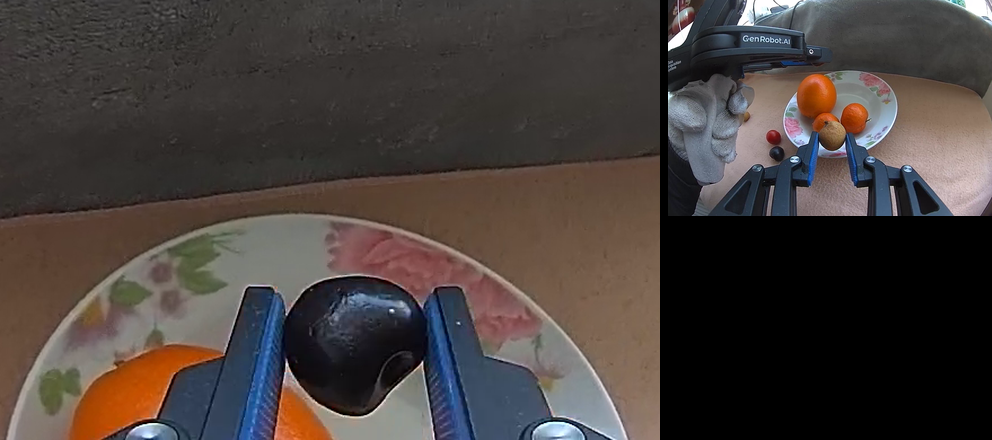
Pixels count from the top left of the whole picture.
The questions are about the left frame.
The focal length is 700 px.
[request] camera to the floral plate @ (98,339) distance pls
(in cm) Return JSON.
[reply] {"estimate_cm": 17.9}
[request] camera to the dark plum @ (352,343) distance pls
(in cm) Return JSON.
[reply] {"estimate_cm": 10.8}
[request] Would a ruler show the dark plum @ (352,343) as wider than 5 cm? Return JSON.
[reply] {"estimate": false}
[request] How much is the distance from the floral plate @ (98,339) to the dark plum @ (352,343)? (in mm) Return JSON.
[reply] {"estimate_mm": 104}
